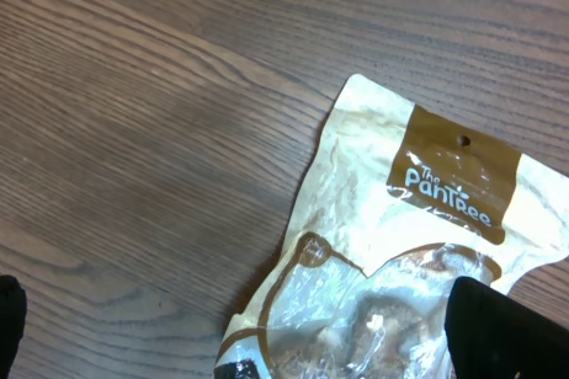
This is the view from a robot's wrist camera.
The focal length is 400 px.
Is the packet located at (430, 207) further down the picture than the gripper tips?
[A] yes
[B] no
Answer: B
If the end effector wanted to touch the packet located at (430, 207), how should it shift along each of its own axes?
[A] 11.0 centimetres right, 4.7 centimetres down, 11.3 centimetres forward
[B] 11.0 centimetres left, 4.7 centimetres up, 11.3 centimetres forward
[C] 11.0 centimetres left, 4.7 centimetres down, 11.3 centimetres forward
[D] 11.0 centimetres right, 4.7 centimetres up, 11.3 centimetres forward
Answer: A
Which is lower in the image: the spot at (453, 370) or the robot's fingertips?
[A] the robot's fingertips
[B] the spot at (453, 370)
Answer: B
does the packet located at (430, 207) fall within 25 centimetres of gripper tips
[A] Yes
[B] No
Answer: A
